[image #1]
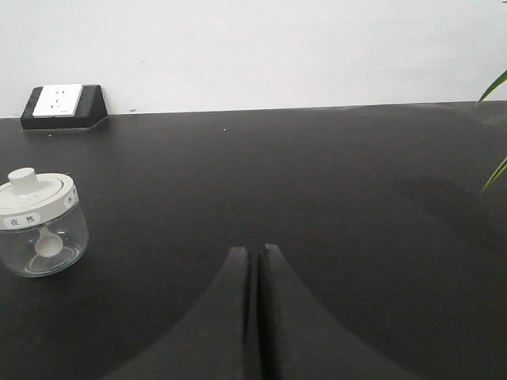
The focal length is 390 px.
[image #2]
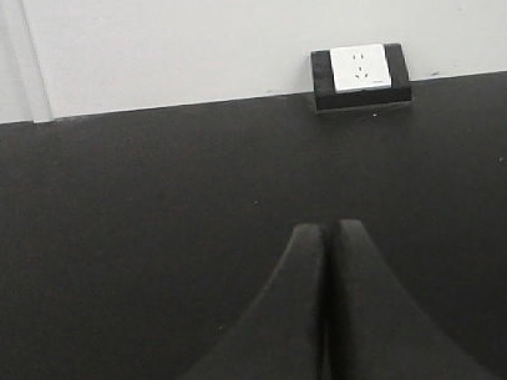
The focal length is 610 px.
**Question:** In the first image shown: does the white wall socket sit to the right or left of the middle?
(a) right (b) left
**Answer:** (b) left

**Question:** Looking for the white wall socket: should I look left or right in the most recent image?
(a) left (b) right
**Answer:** (b) right

